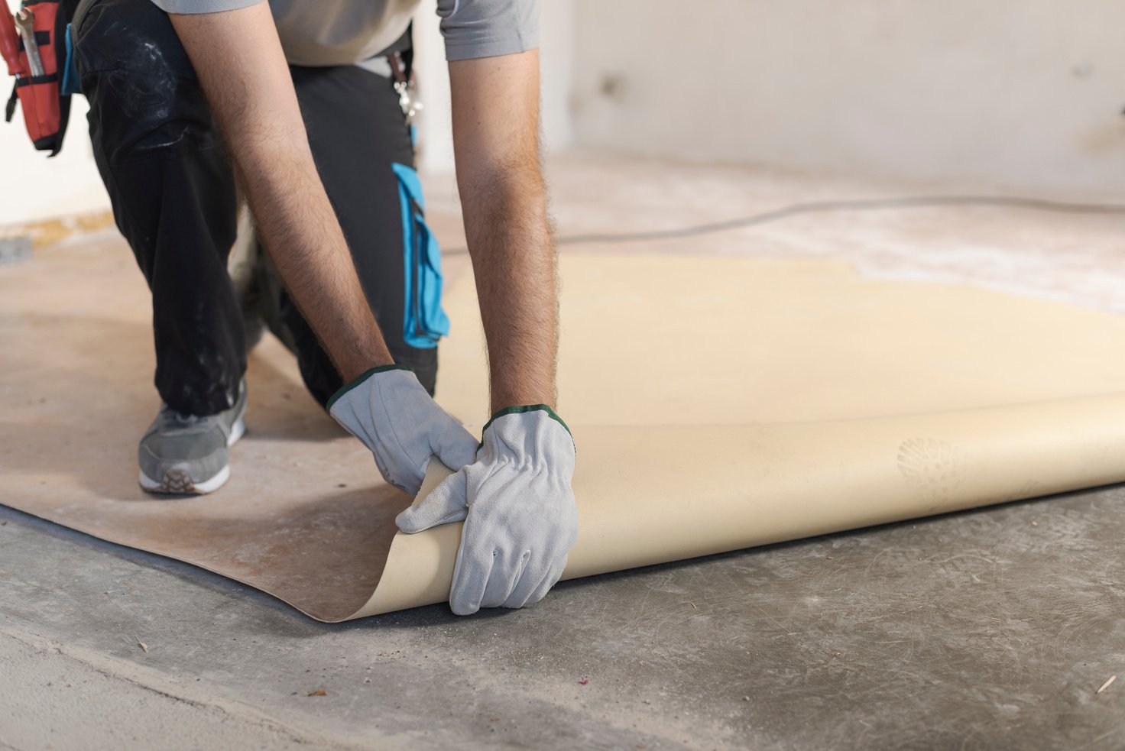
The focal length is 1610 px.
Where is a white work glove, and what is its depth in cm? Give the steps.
Pixel: (507, 510)
Edges: (474, 612), (540, 405)
Size in pixels = sqrt((540 - 474)^2 + (612 - 405)^2) = 217 px
Real size: about 20.8 cm
Depth = focal length * real size / size in pixels = 1610 * 20.8 / 217 = 154.3 cm
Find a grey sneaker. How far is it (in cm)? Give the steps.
Pixel: (190, 448)
Edges: (141, 480), (245, 412)
Size in pixels = sqrt((245 - 141)^2 + (480 - 412)^2) = 124 px
Real size: about 14.2 cm
Depth = focal length * real size / size in pixels = 1610 * 14.2 / 124 = 184.4 cm
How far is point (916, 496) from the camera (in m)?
1.683
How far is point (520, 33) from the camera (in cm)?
174.6
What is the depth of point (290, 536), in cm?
170.9
